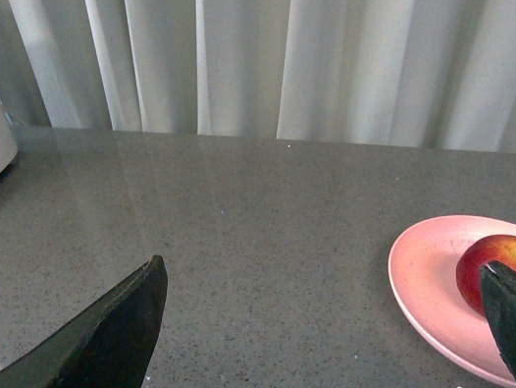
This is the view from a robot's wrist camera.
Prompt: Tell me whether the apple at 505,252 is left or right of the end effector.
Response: right

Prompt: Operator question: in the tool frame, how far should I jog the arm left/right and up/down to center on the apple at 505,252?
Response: 195 mm right; 159 mm down

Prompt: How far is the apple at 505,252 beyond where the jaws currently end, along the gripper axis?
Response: about 202 mm

